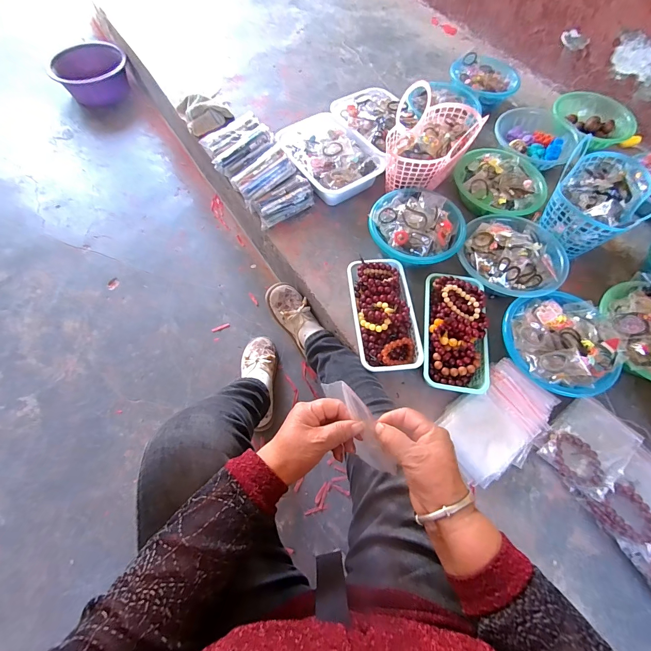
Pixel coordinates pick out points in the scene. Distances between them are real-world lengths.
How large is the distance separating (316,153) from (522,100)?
0.896 metres

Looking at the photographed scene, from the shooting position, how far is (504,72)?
3.571 ft

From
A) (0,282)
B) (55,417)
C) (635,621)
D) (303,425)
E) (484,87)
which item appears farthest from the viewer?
(484,87)

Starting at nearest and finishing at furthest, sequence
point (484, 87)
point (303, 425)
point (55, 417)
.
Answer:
point (303, 425)
point (55, 417)
point (484, 87)

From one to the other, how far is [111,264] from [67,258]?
0.130m

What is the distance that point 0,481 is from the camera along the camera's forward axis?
2.466ft

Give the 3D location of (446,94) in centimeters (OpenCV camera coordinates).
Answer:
(37.6, -71.6, 101.3)

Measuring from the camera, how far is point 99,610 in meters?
0.276

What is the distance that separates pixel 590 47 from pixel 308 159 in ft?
3.392

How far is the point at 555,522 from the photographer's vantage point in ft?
1.939

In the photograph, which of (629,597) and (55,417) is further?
(55,417)

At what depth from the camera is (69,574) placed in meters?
0.683

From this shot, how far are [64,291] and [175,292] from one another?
321 millimetres

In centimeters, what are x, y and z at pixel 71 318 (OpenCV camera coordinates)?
(-71.7, -2.0, 92.2)

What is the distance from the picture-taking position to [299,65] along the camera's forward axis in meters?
1.186

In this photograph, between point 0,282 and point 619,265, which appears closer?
point 619,265

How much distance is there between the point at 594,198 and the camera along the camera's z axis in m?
0.743

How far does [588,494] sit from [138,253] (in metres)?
1.259

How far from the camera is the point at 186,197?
3.696ft

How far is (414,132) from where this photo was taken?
0.829m

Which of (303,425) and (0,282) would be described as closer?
(303,425)

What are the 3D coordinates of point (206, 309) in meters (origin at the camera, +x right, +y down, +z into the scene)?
(-0.349, -0.046, 0.955)

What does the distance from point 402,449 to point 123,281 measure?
38.71 inches
